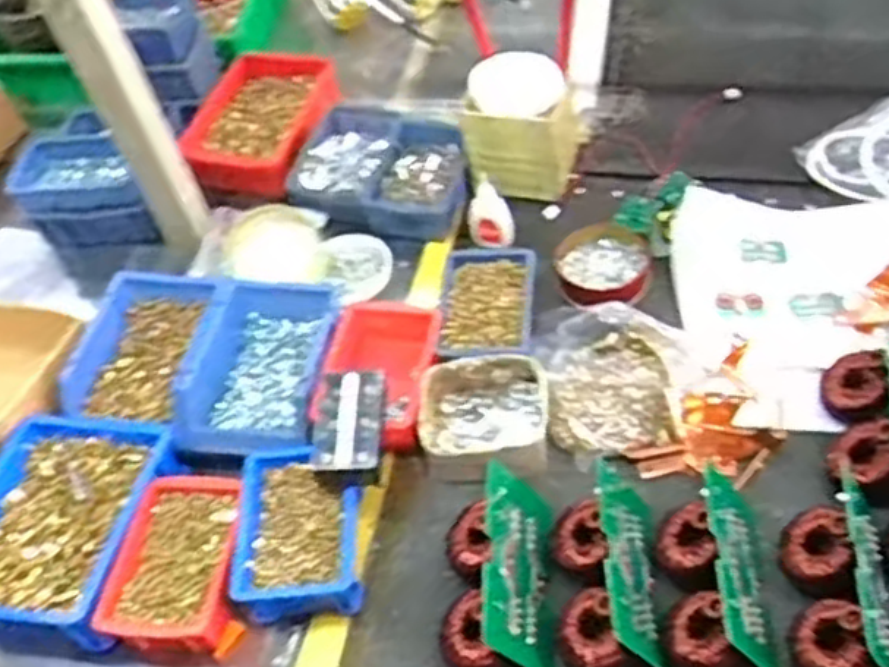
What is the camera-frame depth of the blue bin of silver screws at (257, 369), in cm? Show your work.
Edge pixels: (242, 281), (242, 458)
True size parallel to the image plane ≈ 17.4 cm
Size in pixels = 458 - 281 = 177 px
Focal length ≈ 950 px
Depth = focal length * true size / size in pixels = 950 * 17.4 / 177 = 93.4 cm
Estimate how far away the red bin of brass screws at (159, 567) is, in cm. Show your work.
Edge pixels: (167, 476), (167, 657)
True size parallel to the image plane ≈ 15.9 cm
Size in pixels = 657 - 476 = 181 px
Depth = focal length * true size / size in pixels = 950 * 15.9 / 181 = 83.5 cm
